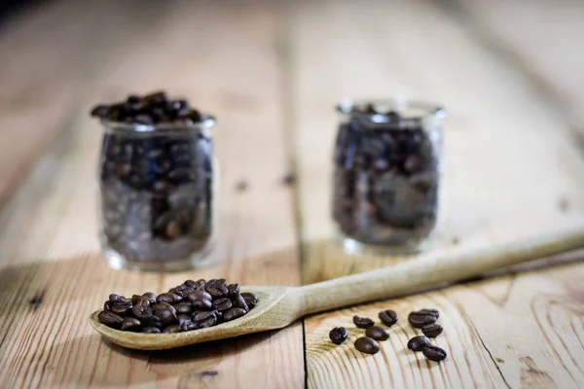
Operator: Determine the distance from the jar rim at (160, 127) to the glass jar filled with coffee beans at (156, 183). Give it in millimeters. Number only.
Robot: 28
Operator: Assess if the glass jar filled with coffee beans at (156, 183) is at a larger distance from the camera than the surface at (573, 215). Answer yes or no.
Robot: no
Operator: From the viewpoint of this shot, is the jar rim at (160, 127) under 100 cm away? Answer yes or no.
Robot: yes
